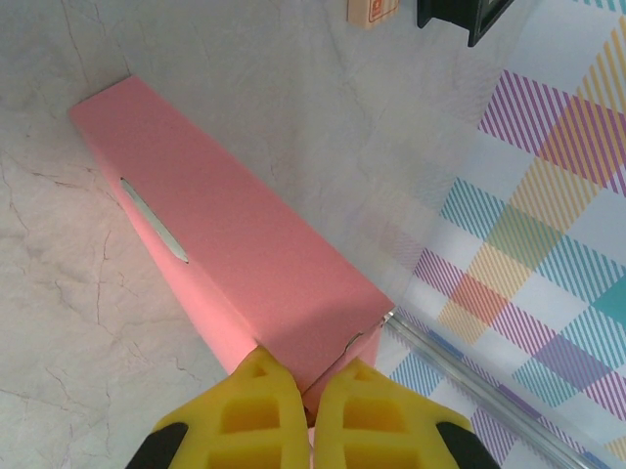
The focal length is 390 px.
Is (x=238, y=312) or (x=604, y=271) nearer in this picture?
(x=238, y=312)

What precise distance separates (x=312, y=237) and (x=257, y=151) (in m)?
0.133

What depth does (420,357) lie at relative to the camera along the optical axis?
2.918 feet

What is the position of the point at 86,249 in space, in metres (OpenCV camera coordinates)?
(-0.100, 0.006, 0.173)

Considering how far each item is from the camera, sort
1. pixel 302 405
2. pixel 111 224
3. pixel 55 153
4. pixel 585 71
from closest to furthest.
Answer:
pixel 302 405 → pixel 55 153 → pixel 111 224 → pixel 585 71

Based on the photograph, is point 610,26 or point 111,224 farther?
point 610,26

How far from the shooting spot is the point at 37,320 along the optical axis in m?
0.176

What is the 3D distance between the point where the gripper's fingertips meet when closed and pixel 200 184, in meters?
0.061

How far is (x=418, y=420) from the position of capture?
63mm

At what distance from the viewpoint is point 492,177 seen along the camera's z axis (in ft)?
1.876

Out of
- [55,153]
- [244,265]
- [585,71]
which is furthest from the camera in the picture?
[585,71]

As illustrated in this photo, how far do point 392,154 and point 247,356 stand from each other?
12.26 inches

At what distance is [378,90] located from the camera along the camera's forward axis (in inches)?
10.93

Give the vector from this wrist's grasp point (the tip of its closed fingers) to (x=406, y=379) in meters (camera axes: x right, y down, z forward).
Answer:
(0.220, 0.286, 0.761)

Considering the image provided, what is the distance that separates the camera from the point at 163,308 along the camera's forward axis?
0.786 feet

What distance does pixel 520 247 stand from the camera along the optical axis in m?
0.601

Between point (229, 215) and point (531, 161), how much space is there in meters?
0.540

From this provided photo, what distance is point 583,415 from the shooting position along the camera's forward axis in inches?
27.31

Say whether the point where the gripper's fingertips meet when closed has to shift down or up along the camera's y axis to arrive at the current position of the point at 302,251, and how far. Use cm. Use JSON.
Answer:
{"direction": "up", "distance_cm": 3.1}

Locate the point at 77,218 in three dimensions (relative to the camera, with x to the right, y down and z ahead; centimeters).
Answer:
(-9.7, -0.7, 16.1)

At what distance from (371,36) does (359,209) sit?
0.573ft

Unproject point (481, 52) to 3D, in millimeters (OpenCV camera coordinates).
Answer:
(174, -184, 381)

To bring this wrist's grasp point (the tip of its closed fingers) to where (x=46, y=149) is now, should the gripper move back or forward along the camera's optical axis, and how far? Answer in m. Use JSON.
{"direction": "forward", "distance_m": 0.044}

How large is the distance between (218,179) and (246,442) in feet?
0.237

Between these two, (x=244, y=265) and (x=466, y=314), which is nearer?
(x=244, y=265)

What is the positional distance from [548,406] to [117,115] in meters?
0.898

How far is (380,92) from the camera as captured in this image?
0.282 metres
